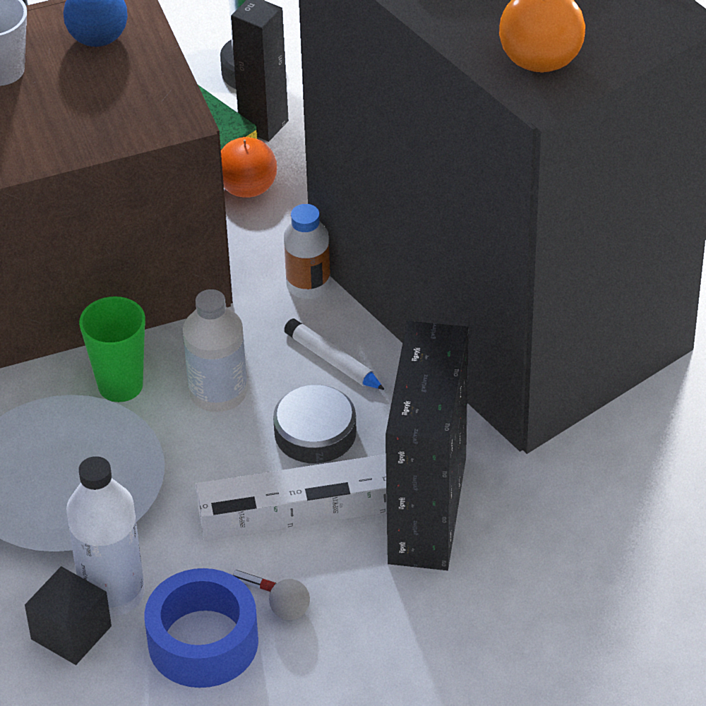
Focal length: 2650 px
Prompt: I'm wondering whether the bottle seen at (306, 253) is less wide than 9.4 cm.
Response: yes

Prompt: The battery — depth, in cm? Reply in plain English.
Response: The depth at the battery is 261 cm.

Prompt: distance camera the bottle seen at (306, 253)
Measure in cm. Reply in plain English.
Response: The depth of the bottle seen at (306, 253) is 283 cm.

